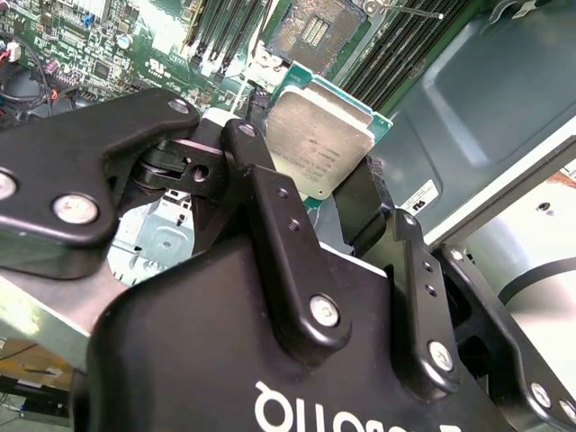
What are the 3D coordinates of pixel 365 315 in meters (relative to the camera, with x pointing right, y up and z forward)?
(0.019, -0.024, 0.085)

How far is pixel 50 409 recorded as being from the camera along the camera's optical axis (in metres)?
2.375

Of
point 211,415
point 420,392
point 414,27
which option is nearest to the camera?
point 211,415

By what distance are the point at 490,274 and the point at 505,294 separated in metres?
0.029

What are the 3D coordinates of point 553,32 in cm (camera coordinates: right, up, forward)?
(14.7, 10.0, 19.4)

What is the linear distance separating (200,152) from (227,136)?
11 millimetres

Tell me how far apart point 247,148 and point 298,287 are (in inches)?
2.11

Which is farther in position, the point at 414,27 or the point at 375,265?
the point at 414,27

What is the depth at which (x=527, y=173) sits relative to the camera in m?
0.165

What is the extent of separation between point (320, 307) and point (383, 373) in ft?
0.071

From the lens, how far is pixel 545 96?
181 mm

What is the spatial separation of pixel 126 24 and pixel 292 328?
0.278m

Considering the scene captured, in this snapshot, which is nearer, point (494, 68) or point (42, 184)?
point (42, 184)

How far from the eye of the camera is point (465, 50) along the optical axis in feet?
0.836

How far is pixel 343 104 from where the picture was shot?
0.470ft

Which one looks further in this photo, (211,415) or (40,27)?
(40,27)

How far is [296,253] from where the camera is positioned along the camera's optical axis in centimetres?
7.7

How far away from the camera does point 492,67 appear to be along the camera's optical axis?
0.224 metres

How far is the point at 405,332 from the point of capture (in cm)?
7.9

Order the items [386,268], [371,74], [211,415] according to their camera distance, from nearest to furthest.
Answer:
1. [211,415]
2. [386,268]
3. [371,74]

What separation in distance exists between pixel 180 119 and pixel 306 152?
0.059 m

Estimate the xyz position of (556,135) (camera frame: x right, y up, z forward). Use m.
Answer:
(0.117, 0.034, 0.153)

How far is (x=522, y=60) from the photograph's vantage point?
205mm
